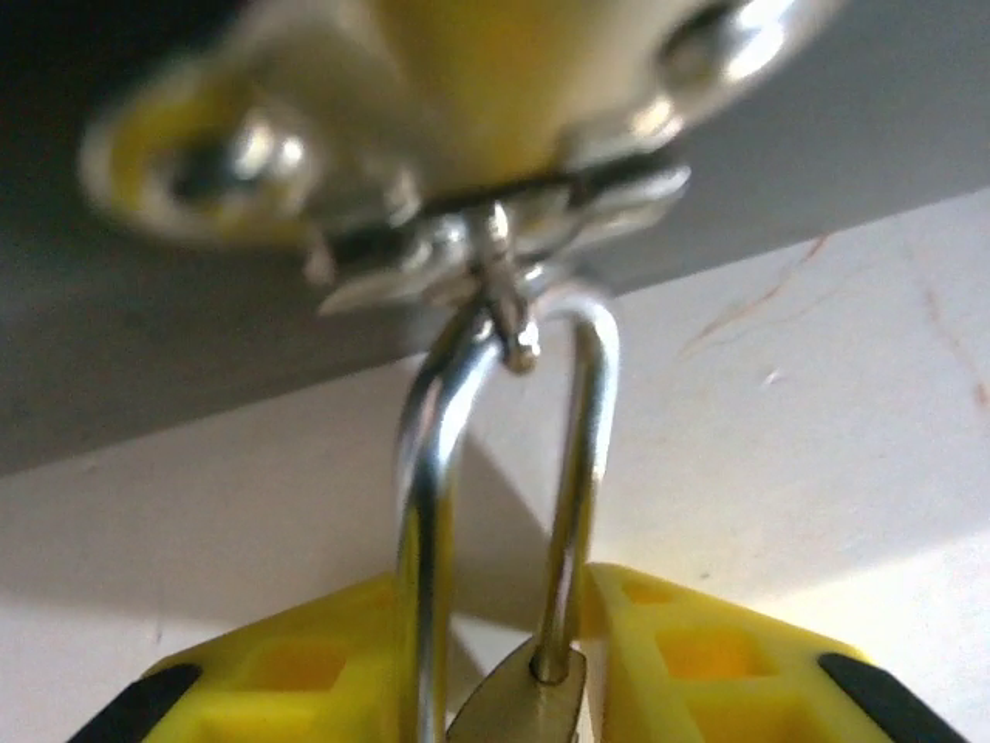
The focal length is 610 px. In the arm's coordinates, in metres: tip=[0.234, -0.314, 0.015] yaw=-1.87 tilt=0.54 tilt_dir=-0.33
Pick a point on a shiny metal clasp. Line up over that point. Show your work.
Shiny metal clasp: at (528, 700)
Spot straight below the gripper: (505, 596)
Offset right in the picture ≈ 0.002 m
Offset up in the picture ≈ -0.010 m
Picture right, in the arm's axes = (cos(yaw), sin(yaw)) = (cos(-1.87), sin(-1.87)) = (-0.295, -0.956)
Picture up, in the arm's axes = (-sin(yaw), cos(yaw)) = (0.956, -0.295)
Move = offset right × picture right + offset up × picture up = 0.002 × (-0.295, -0.956) + (-0.010) × (0.956, -0.295) = (-0.010, 0.001) m
Goal = tip + move = (0.234, -0.314) + (-0.010, 0.001) = (0.224, -0.313) m
Length of the move = √((-0.010)² + 0.001²) = 0.010 m
Lined up to begin with (within 0.02 m)? 0.010 < 0.02, so yes
